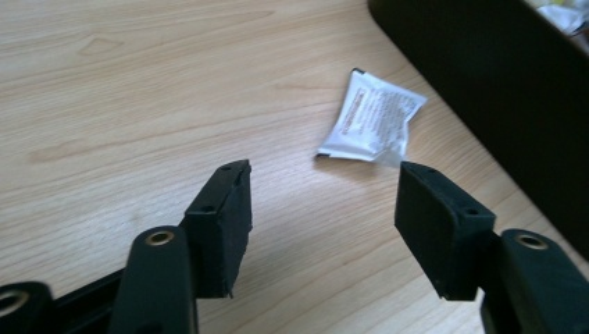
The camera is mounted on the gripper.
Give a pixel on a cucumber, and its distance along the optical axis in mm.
I can't tell, because I don't see any cucumber.
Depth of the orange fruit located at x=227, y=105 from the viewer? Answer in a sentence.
I can't tell, because I don't see any orange fruit.
